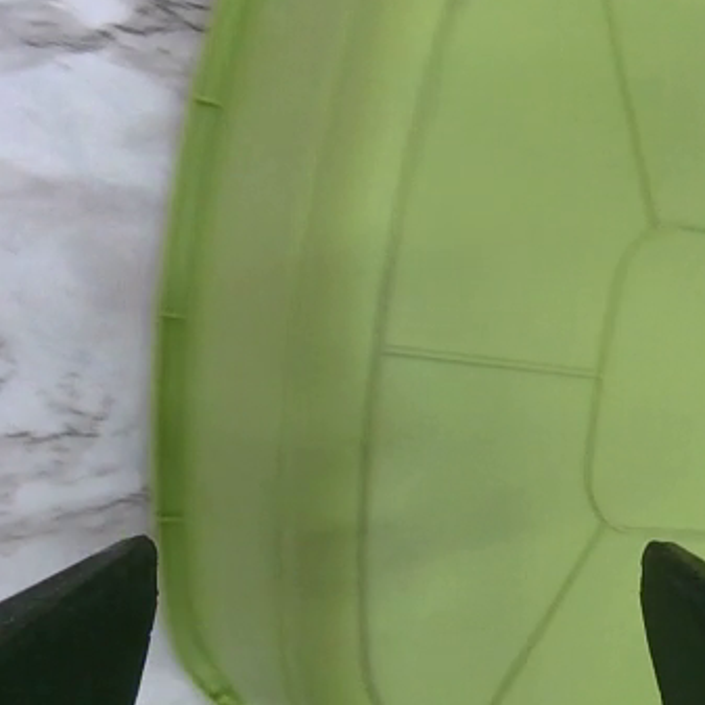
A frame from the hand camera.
Estimate how far the container at x=657, y=342 sits to the left or right of the gripper tips.
Answer:
67 mm to the right
Moving forward 52 mm along where it's aimed, does the hand stay short of the container at x=657, y=342? True or false?
Answer:
true
